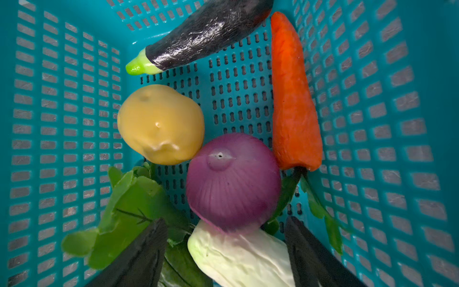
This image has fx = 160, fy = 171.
Input: If the photo were cut vertically halfway between the dark eggplant @ (x=223, y=21) and the orange carrot @ (x=297, y=140), would the orange carrot @ (x=297, y=140) be on the right or left piece?
Output: right
Input: If image x increased to the left instead, would the x of the dark eggplant @ (x=223, y=21) minus the x of the orange carrot @ (x=297, y=140) be negative or positive?
Output: positive
Input: Moving your eyes downward from the top of the picture, which do you hit first: the dark eggplant @ (x=223, y=21) or the orange carrot @ (x=297, y=140)?
Output: the dark eggplant
